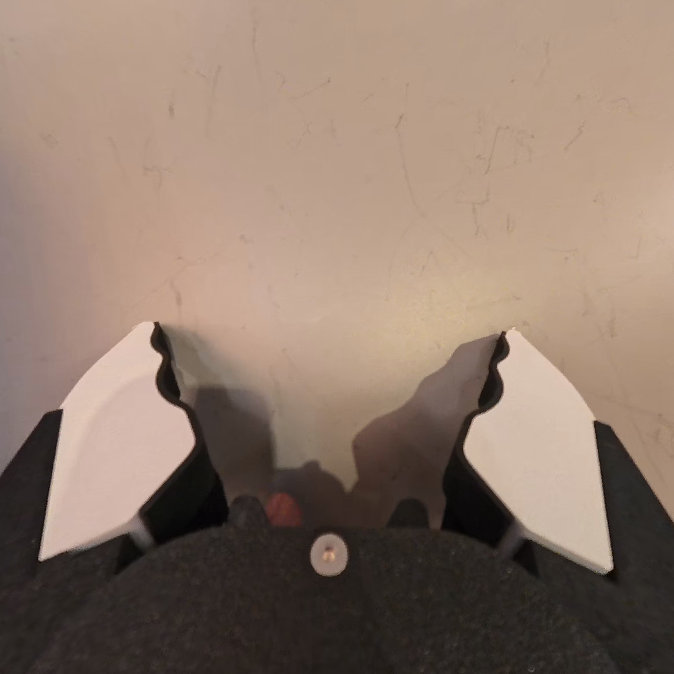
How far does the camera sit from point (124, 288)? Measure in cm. 13.4
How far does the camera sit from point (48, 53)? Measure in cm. 14.4
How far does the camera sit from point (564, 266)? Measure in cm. 14.1
